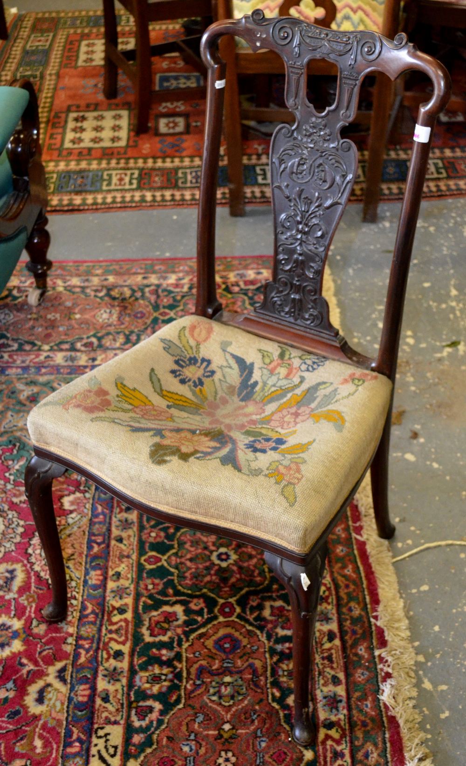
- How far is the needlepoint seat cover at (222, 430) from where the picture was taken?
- Somewhere near 63.6 in.
